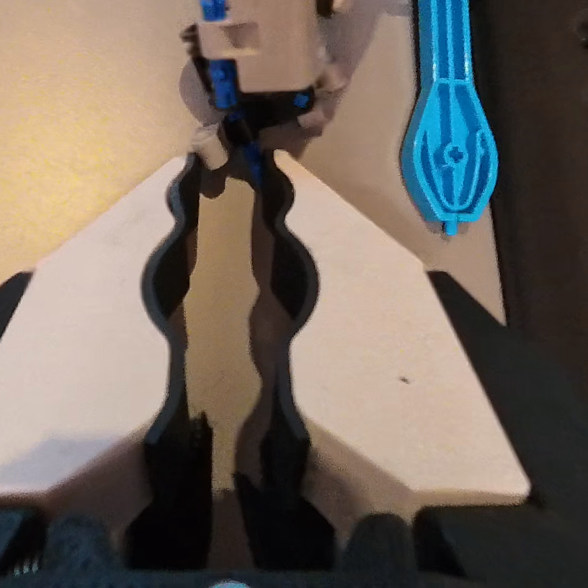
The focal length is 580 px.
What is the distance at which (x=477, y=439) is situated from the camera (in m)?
0.074

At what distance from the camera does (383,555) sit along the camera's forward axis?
0.062 meters

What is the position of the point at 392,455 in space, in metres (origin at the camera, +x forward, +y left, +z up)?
(0.071, -0.011, -0.018)

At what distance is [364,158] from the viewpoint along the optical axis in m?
0.168

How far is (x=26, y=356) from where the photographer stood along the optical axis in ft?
0.254

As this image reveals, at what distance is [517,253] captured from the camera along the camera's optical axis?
17.0 centimetres

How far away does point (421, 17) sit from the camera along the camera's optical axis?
6.68 inches

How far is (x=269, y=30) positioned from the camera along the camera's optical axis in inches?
4.40

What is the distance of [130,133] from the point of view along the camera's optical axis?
149mm

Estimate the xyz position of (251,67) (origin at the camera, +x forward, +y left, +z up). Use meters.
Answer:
(0.117, 0.009, 0.048)

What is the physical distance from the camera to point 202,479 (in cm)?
14.7
